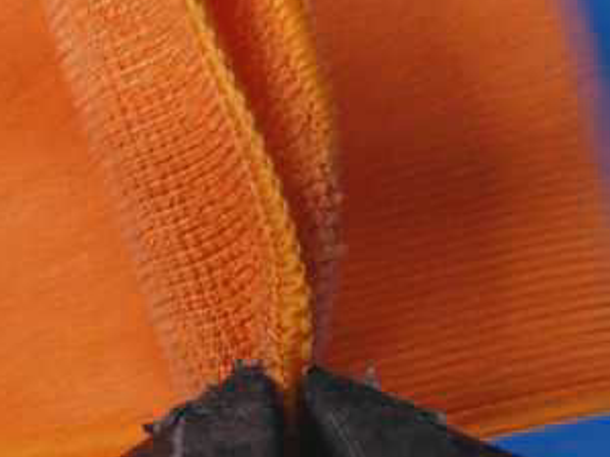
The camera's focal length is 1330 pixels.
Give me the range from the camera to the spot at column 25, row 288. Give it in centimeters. It's 23.2 centimeters away.
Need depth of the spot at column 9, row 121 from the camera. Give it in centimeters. About 24.0 centimeters from the camera.
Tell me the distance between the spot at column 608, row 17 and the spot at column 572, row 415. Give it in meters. 0.078 meters
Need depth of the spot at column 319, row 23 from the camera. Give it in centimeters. It's 24.0 centimeters away.
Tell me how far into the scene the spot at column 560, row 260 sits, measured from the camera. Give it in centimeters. The depth is 23.4 centimeters.
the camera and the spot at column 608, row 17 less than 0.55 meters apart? yes
